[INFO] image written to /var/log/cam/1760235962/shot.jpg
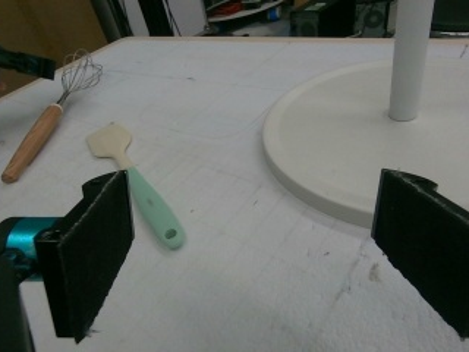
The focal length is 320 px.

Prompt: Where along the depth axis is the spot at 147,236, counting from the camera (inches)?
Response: ~8 inches.

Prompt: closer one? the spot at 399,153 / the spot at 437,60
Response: The spot at 399,153.

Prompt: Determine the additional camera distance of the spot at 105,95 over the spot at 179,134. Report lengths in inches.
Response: ~5 inches.

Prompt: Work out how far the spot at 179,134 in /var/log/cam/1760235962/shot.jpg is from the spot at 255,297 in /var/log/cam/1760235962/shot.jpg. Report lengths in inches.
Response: ~7 inches.

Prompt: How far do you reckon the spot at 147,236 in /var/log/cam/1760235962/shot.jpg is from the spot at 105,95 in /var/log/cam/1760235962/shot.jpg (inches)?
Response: ~12 inches.

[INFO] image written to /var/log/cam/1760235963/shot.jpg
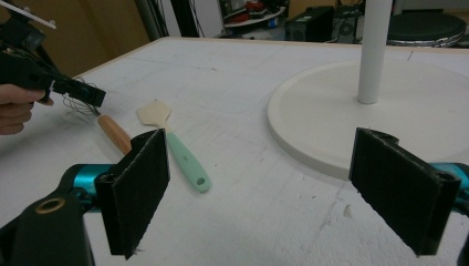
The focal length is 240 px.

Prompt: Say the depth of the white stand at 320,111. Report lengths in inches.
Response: ~10 inches.

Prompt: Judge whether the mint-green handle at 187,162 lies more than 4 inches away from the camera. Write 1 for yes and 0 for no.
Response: 1

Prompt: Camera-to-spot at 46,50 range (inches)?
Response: ~62 inches.

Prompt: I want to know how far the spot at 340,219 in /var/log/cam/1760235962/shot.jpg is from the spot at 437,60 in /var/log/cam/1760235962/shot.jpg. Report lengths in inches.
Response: ~8 inches.

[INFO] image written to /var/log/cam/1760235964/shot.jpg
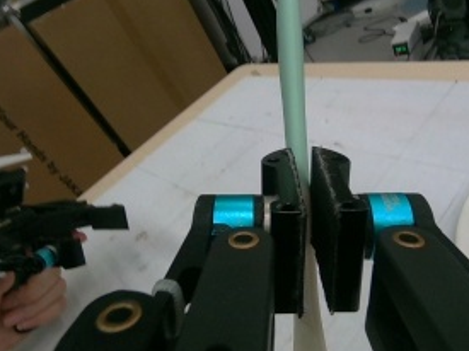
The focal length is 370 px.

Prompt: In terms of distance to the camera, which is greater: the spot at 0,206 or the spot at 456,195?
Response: The spot at 0,206.

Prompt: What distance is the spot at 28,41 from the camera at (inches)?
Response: ~68 inches.

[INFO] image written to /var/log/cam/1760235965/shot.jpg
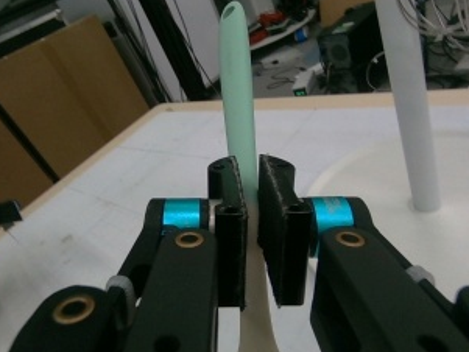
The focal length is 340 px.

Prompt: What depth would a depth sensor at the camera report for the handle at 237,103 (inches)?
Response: ~5 inches.

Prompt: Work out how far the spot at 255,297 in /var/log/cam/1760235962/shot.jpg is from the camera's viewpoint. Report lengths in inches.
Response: ~6 inches.

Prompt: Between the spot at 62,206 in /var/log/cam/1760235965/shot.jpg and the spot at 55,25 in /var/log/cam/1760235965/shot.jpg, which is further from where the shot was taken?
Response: The spot at 55,25 in /var/log/cam/1760235965/shot.jpg.

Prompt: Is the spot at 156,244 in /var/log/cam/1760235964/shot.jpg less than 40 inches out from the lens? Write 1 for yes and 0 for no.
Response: 1

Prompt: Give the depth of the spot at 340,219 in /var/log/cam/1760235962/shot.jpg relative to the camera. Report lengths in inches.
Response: ~8 inches.

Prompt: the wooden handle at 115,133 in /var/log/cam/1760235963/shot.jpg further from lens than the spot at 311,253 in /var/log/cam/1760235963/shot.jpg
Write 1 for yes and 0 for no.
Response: 1

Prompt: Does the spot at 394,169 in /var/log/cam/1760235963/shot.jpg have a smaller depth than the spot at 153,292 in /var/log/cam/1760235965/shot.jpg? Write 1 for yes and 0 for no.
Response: 0

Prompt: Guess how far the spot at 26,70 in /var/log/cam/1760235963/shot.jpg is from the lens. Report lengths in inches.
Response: ~11 inches.

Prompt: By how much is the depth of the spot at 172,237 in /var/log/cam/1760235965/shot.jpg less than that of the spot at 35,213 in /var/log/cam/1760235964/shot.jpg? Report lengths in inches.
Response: 12 inches.

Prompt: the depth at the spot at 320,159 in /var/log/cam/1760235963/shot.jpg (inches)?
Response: ~8 inches.

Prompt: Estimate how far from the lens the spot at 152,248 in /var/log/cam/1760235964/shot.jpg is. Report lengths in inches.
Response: ~17 inches.

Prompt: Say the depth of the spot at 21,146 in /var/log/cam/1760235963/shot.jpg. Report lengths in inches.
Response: ~13 inches.

